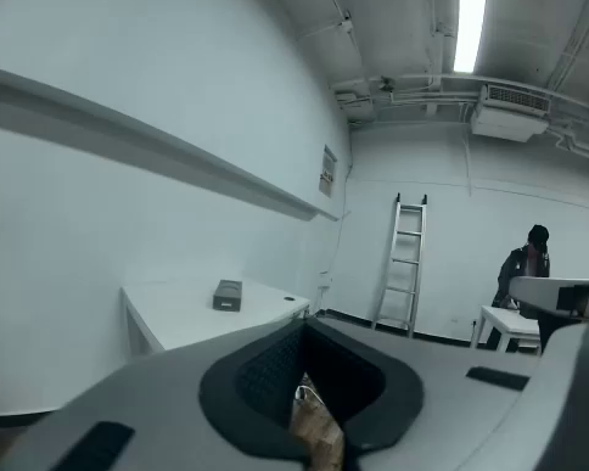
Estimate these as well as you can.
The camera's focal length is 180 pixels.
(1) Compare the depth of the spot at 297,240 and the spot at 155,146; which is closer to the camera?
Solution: The closer one is the spot at 155,146.
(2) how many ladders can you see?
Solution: There's one ladder.
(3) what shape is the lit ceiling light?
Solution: It's a long, narrow rectangle.
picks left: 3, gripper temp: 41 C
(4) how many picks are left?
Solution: 3 picks
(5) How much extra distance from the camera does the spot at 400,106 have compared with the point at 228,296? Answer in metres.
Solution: Approximately 1.40 meters.
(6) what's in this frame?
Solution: A wide-angle view past a gripper of a white-walled room with white tables, a ladder leaning on the back wall, and a person in dark clothes on the right.
